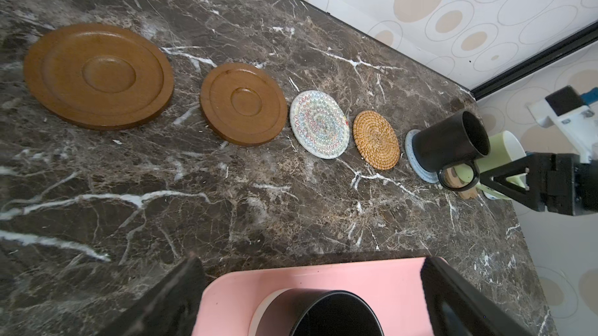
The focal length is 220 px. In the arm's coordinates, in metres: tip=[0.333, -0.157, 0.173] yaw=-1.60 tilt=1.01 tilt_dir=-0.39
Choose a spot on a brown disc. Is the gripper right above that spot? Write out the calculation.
Brown disc: pixel (97, 74)
Going straight down, the gripper lands at: (229, 267)
Error right in the image ~ -0.152 m
Error up in the image ~ 0.161 m
Image right, in the arm's axes = (cos(yaw), sin(yaw)) = (cos(-1.60), sin(-1.60)) = (-0.029, -1.000)
Image up, in the arm's axes = (-sin(yaw), cos(yaw)) = (1.000, -0.029)
Move = error right * image right + error up * image up = -0.152 * (-0.029, -1.000) + 0.161 * (1.000, -0.029) = (0.165, 0.147) m
New position = tip + move = (0.333, -0.157) + (0.165, 0.147) = (0.498, -0.010) m
Length of the move = sqrt(0.165**2 + 0.147**2) = 0.221 m
Lined up (within 0.02 m)? 0.221 >= 0.02, so no
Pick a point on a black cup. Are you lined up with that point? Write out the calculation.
Black cup: pixel (293, 318)
Going straight down, the gripper lands at: (229, 267)
Error right in the image ~ 0.026 m
Error up in the image ~ -0.027 m
Image right, in the arm's axes = (cos(yaw), sin(yaw)) = (cos(-1.60), sin(-1.60)) = (-0.029, -1.000)
Image up, in the arm's axes = (-sin(yaw), cos(yaw)) = (1.000, -0.029)
Move = error right * image right + error up * image up = 0.026 * (-0.029, -1.000) + (-0.027) * (1.000, -0.029) = (-0.028, -0.025) m
New position = tip + move = (0.333, -0.157) + (-0.028, -0.025) = (0.305, -0.182) m
Length of the move = sqrt((-0.028)**2 + (-0.025)**2) = 0.038 m
Lined up (within 0.02 m)? 0.038 >= 0.02, so no
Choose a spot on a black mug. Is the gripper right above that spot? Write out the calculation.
Black mug: pixel (451, 143)
Going straight down, the gripper lands at: (229, 267)
Error right in the image ~ 0.319 m
Error up in the image ~ 0.168 m
Image right, in the arm's axes = (cos(yaw), sin(yaw)) = (cos(-1.60), sin(-1.60)) = (-0.029, -1.000)
Image up, in the arm's axes = (-sin(yaw), cos(yaw)) = (1.000, -0.029)
Move = error right * image right + error up * image up = 0.319 * (-0.029, -1.000) + 0.168 * (1.000, -0.029) = (0.159, -0.324) m
New position = tip + move = (0.333, -0.157) + (0.159, -0.324) = (0.492, -0.481) m
Length of the move = sqrt(0.159**2 + (-0.324)**2) = 0.361 m
Lined up (within 0.02 m)? 0.361 >= 0.02, so no
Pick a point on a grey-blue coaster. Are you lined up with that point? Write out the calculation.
Grey-blue coaster: pixel (429, 176)
Going straight down, the gripper lands at: (229, 267)
Error right in the image ~ 0.349 m
Error up in the image ~ 0.139 m
Image right, in the arm's axes = (cos(yaw), sin(yaw)) = (cos(-1.60), sin(-1.60)) = (-0.029, -1.000)
Image up, in the arm's axes = (-sin(yaw), cos(yaw)) = (1.000, -0.029)
Move = error right * image right + error up * image up = 0.349 * (-0.029, -1.000) + 0.139 * (1.000, -0.029) = (0.129, -0.353) m
New position = tip + move = (0.333, -0.157) + (0.129, -0.353) = (0.462, -0.510) m
Length of the move = sqrt(0.129**2 + (-0.353)**2) = 0.376 m
Lined up (within 0.02 m)? 0.376 >= 0.02, so no
